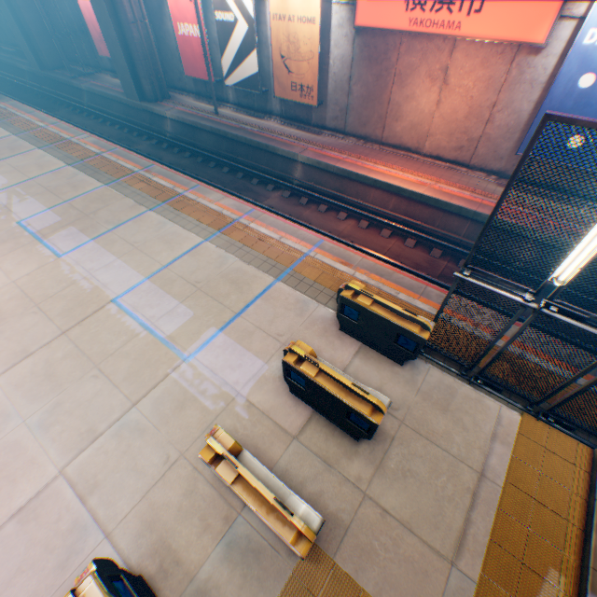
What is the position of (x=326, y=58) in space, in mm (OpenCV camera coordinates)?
(1228, -10719, 13320)

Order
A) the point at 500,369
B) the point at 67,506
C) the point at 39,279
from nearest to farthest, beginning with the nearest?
the point at 67,506, the point at 500,369, the point at 39,279

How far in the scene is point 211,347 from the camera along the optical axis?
706cm

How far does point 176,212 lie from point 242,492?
31.7ft

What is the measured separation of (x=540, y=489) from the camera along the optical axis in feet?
16.8

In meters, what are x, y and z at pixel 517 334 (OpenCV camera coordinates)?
(3.88, 0.64, 5.30)

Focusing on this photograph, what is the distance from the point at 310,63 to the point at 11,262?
541 inches

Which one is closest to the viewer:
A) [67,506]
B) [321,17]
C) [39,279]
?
[67,506]

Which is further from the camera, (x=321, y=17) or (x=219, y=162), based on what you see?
(x=219, y=162)

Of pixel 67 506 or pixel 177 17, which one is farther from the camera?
pixel 177 17

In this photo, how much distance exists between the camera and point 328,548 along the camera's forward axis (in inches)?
183

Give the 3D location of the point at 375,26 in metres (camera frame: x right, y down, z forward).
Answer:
(2.94, -10.40, 11.41)

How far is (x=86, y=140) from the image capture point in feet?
50.1

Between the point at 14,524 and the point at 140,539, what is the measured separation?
2.14 meters

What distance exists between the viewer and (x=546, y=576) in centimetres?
441

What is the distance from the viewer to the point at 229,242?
381 inches

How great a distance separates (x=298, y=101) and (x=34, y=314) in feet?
46.0

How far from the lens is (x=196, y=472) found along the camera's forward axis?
211 inches

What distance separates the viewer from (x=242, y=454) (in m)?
4.50

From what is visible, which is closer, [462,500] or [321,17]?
[462,500]

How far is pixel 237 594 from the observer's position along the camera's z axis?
4.32 m

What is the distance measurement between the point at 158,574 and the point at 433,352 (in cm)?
648

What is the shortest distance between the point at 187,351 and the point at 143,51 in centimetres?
1971
